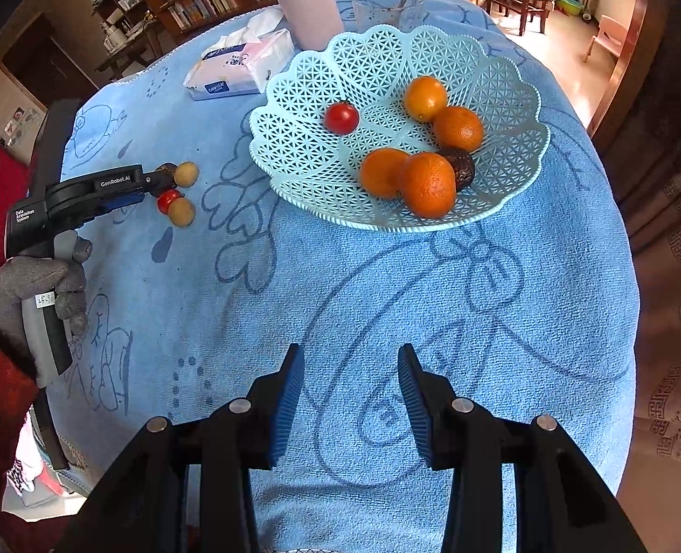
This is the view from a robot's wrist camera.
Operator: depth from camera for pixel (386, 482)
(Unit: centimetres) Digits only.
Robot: 15
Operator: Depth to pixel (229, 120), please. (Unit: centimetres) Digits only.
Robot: 27
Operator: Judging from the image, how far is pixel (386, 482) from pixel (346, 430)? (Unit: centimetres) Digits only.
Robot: 5
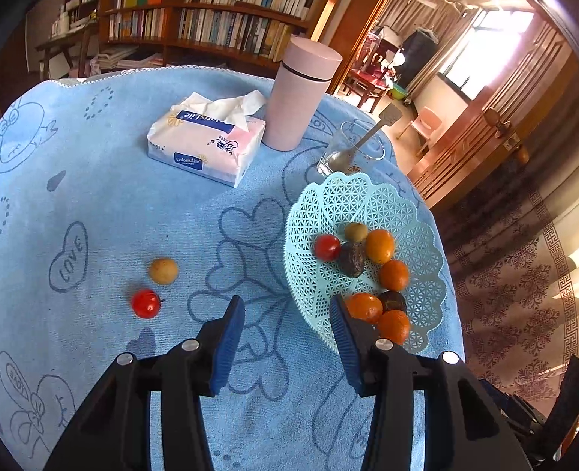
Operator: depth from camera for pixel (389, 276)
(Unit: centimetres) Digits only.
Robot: 25
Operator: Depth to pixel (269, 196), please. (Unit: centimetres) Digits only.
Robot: 27
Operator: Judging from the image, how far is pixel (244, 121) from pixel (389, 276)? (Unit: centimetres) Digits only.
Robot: 25
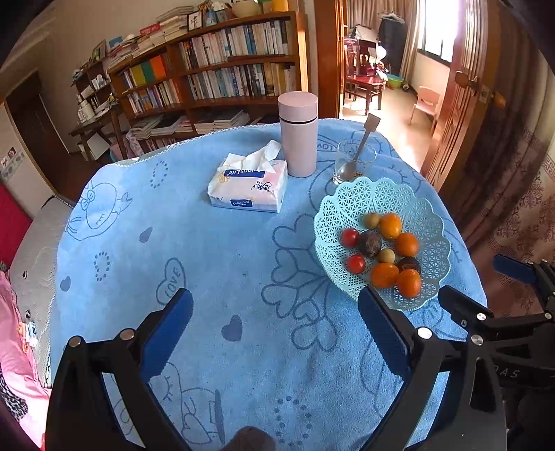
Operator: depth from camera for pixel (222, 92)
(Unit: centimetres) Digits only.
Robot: 114
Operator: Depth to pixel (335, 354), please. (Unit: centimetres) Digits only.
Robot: 23
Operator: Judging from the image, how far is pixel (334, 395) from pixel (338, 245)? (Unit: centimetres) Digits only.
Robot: 22
